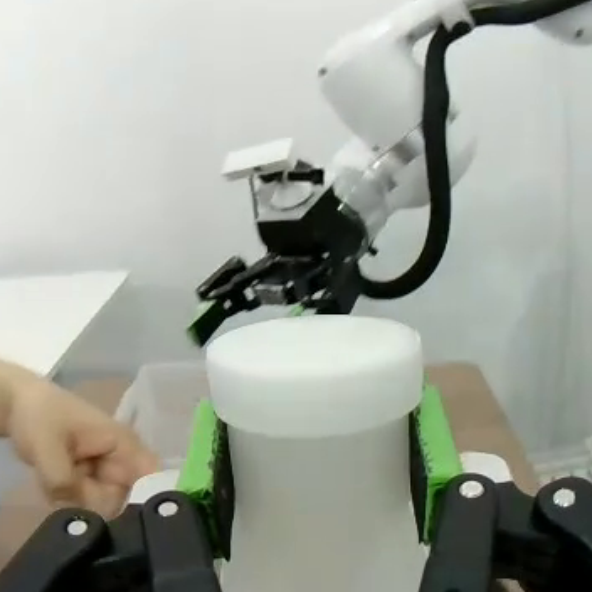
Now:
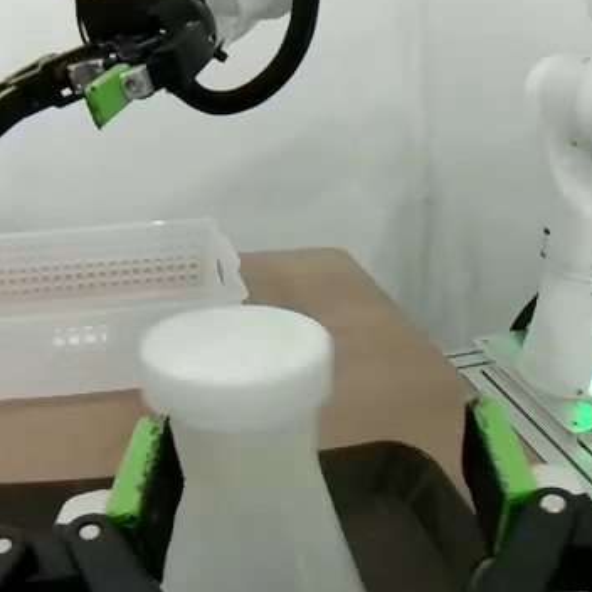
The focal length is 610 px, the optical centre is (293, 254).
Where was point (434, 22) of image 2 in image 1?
[571, 101]
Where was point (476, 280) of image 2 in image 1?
out of view
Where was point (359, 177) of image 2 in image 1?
[499, 254]
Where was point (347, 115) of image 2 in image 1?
[489, 196]
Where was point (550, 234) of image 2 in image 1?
out of view
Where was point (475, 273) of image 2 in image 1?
out of view
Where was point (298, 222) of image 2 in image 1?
[442, 298]
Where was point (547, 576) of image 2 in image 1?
on the gripper
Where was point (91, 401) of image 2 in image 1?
hidden
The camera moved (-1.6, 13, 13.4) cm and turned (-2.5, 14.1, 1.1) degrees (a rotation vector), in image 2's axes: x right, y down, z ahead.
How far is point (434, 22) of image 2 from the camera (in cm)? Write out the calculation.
Match in image 1: (571, 101)
Lens distortion: too large to triangulate
Depth by eye ≈ 166.7 cm
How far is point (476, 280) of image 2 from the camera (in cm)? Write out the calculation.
Match in image 1: out of view, so can't triangulate
Depth by eye ≈ 178.1 cm
